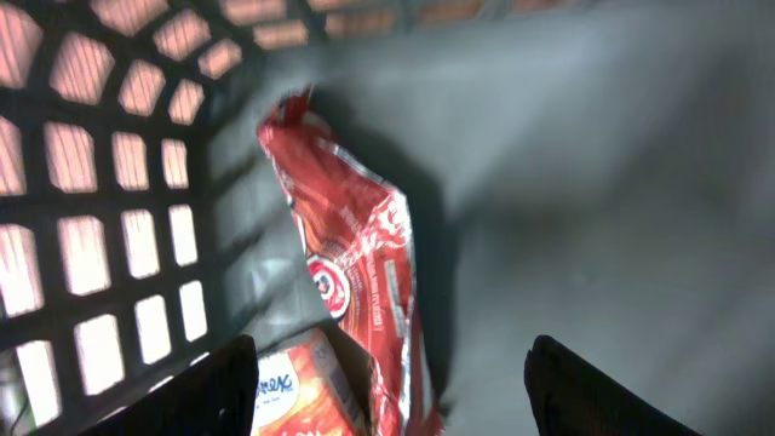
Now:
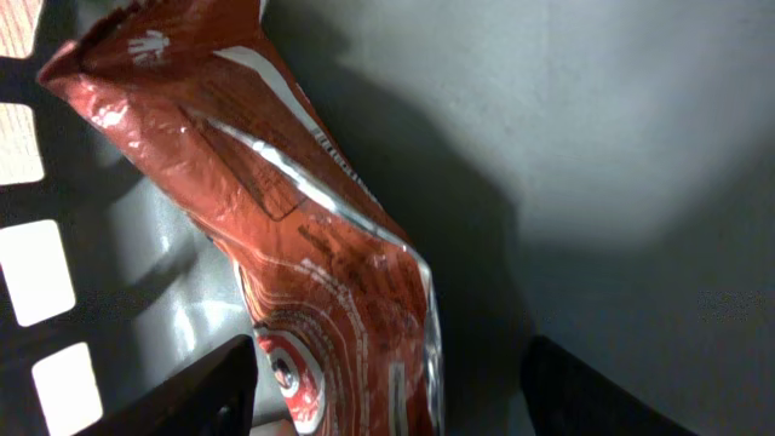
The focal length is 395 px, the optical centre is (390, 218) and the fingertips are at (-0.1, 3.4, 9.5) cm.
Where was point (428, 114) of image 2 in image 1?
[393, 144]
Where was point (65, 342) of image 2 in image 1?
[191, 278]
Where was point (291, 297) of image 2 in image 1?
[334, 232]
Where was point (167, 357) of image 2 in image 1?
[240, 301]
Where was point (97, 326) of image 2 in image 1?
[204, 274]
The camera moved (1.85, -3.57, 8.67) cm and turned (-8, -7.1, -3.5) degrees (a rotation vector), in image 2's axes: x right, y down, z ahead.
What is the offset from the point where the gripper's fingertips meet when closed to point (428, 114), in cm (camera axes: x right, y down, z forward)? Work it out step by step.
Match in image 1: (393, 144)
Lens distortion: small, but the shift is too small to rely on once the turn is undone
Depth by eye: about 8.8 cm
Right of the camera = (x - centre x) * depth / focal length = (428 - 390) * 8.8 / 395 = 0.8 cm
Down from the camera = (y - centre y) * depth / focal length = (114 - 218) * 8.8 / 395 = -2.3 cm
From the fingertips = (right, down, depth) - fingertips = (0.8, -2.3, 8.8) - (-0.1, 3.4, 9.5) = (0.9, -5.7, -0.7) cm
Would the fingertips close on that exact spot? no
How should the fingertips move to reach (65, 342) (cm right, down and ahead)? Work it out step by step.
Match in image 1: (191, 278)
Lens distortion: small
Without the rotation = (191, 278) rotated by (8, 7.1, 3.5) degrees = (249, 211)
Disparity in x = 249 - 65 = 184 px
Pixels from centre = 249 - 390 = -141 px
Depth = (focal length * move right - pixels from centre * move ahead) / disparity = (395 * 1.85 - (-141) * 8.67) / 184 = (730.75 - (-1222.47)) / 184 = 1953.22 / 184 = 10.6 cm
Right of the camera = (x - centre x) * depth / focal length = (65 - 390) * 10.6 / 395 = -8.7 cm
Down from the camera = (y - centre y) * depth / focal length = (342 - 218) * 10.6 / 395 = 3.3 cm
From the fingertips = (right, down, depth) - fingertips = (-8.7, 3.3, 10.6) - (-0.1, 3.4, 9.5) = (-8.6, -0.1, 1.1) cm
Would the fingertips close on that exact spot? no
